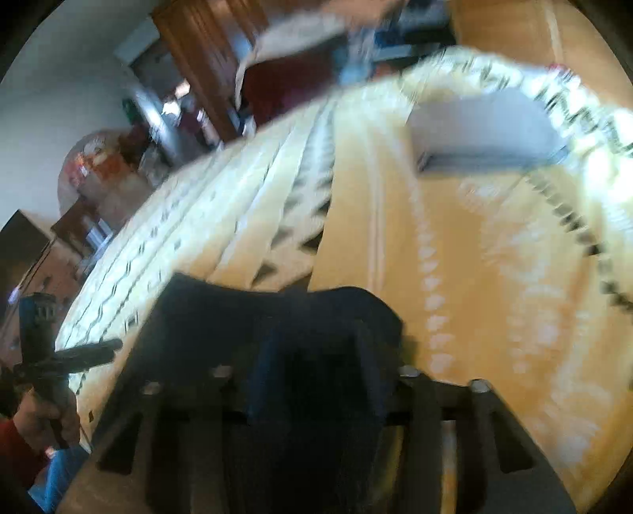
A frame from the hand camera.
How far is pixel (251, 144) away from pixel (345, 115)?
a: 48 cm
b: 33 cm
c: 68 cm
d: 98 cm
b
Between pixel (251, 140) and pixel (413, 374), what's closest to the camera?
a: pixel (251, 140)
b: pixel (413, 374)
b
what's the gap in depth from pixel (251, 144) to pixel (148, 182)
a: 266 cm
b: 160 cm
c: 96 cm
c
